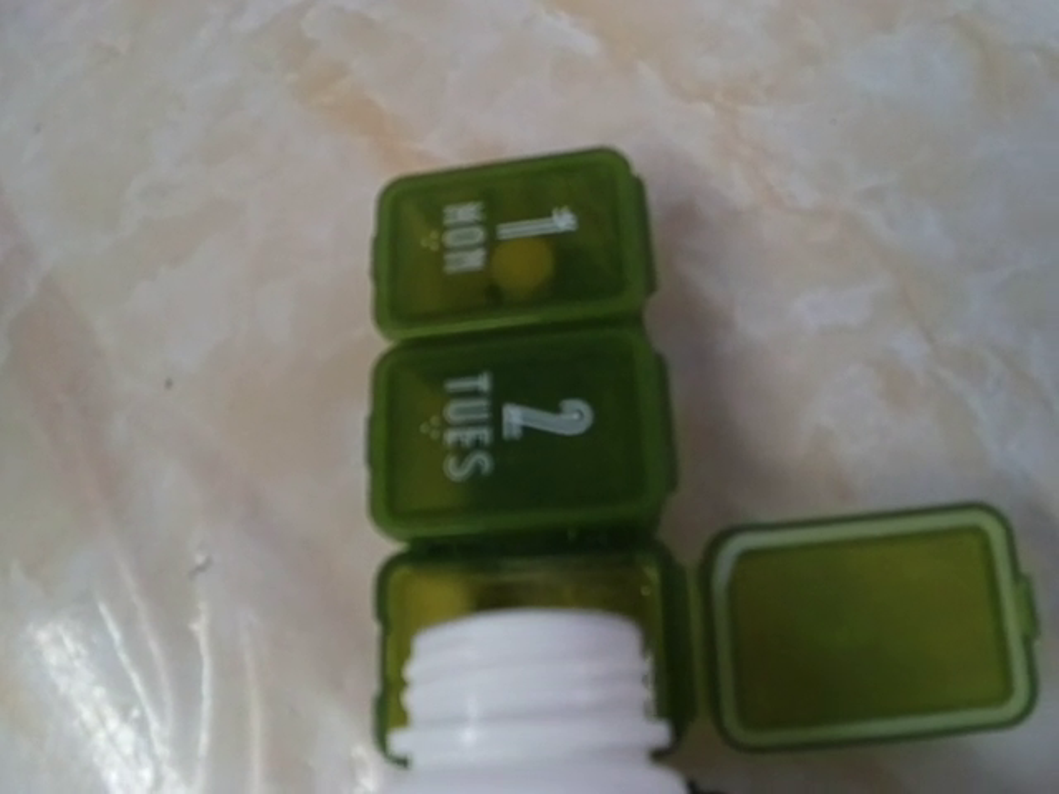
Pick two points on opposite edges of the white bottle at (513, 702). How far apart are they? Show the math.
True size: about 2.5 cm
Opposite edges: (404, 702), (652, 702)
Size in the image = 652 - 404 = 248 px
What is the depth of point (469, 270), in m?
0.12
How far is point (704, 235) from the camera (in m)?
0.14
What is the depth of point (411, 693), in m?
0.08
